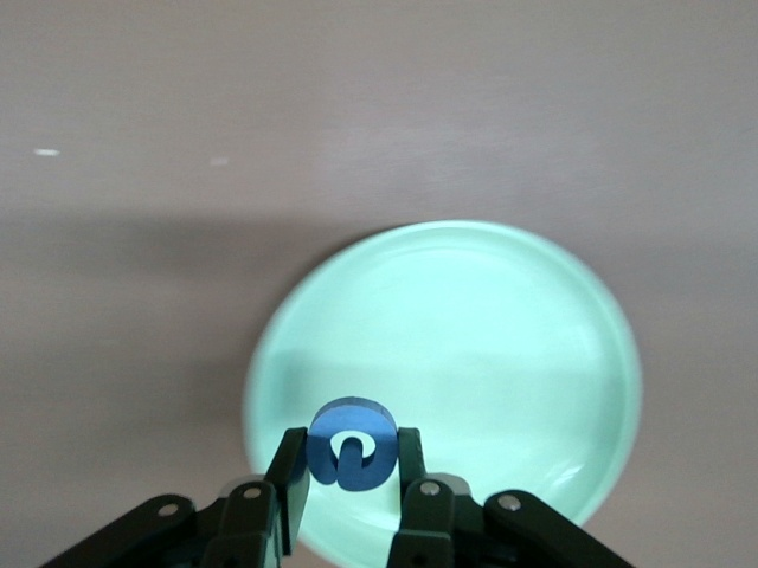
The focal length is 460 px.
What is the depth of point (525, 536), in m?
0.096
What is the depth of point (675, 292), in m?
0.256
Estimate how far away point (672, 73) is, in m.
0.235
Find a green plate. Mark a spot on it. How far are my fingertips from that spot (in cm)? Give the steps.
Where the fingertips would meet: pixel (351, 452), depth ≈ 16.4 cm
Green plate: pixel (469, 326), depth ≈ 24.5 cm
Forward = object depth - fingertip depth = 24.5 - 16.4 = 8.1 cm
Right of the fingertips ≈ 5.8 cm
Down from the fingertips ≈ -3.8 cm
Total distance = √(forward² + right² + down²) = √(8.1² + 5.8² + (-3.8)²) = 10.7 cm
